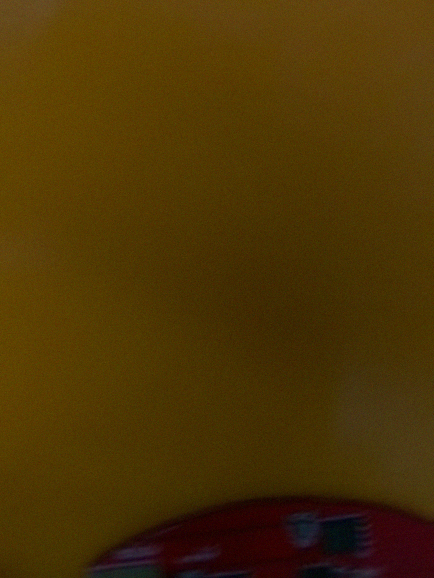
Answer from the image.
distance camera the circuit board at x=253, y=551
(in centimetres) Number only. 11
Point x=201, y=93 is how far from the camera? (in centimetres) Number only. 9
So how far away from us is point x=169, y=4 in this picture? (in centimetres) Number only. 9
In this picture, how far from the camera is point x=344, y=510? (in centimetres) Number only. 11
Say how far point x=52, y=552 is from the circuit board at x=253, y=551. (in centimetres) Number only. 3
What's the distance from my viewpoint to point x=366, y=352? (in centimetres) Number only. 11
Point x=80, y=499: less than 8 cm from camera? no
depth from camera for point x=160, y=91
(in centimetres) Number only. 9
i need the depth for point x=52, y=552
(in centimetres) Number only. 11
